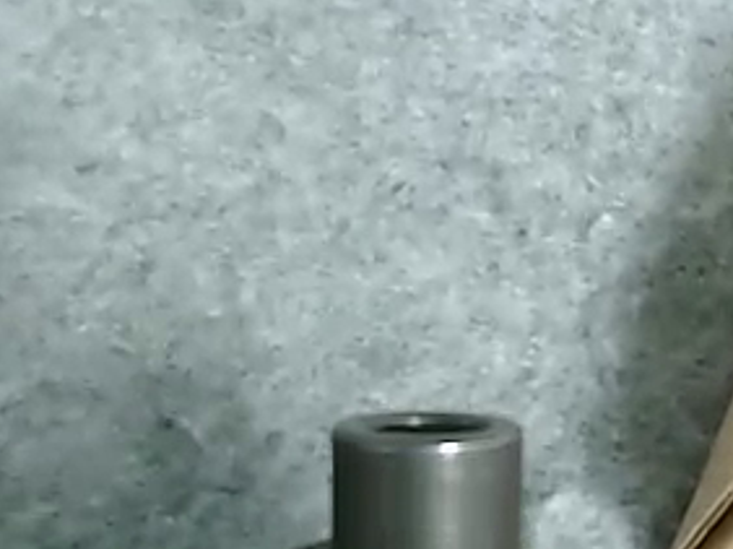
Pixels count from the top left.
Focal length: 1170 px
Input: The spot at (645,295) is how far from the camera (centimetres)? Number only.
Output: 21
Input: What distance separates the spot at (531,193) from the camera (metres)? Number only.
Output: 0.22
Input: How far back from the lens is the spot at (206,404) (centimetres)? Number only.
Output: 19
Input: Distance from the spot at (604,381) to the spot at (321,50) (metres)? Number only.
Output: 0.09
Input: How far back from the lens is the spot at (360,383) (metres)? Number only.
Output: 0.20
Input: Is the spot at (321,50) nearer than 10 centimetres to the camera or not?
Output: no
